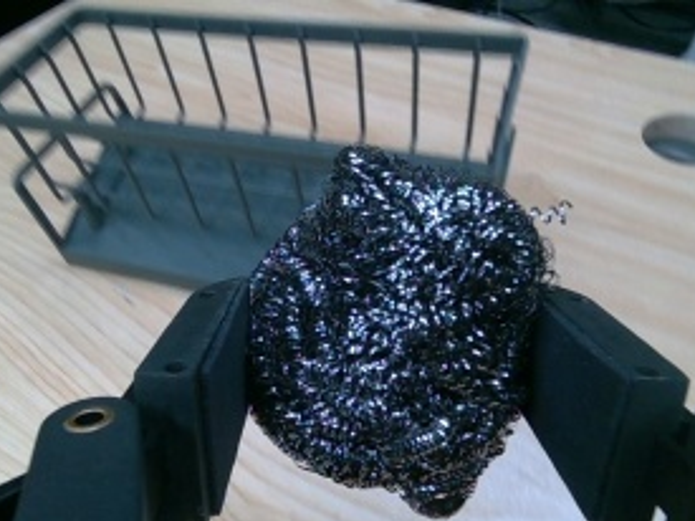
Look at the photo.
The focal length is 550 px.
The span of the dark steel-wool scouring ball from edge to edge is 50mm.
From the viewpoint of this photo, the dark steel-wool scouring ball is 89mm away.
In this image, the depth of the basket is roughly 304mm.
